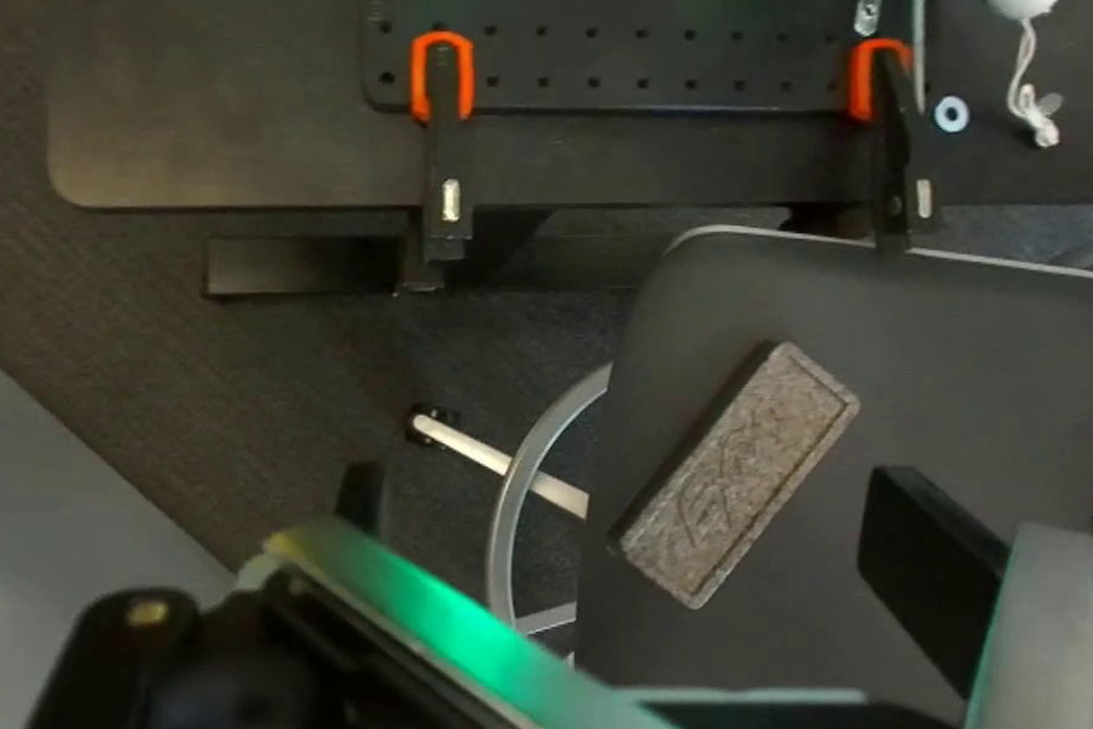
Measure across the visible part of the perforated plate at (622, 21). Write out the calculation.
Actual size ~ 25.5 cm
Opposite edges: (364, 21), (851, 21)
Size in the image = 851 - 364 = 487 px
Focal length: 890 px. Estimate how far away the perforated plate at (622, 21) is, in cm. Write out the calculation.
Depth = focal length * actual size / size in the image = 890 * 25.5 / 487 = 46.6 cm
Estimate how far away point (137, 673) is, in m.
0.091
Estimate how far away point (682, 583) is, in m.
0.427
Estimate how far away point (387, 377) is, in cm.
116.5
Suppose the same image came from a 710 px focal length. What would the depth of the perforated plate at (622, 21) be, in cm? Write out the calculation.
Depth = focal length * actual size / size in the image = 710 * 25.5 / 487 = 37.2 cm
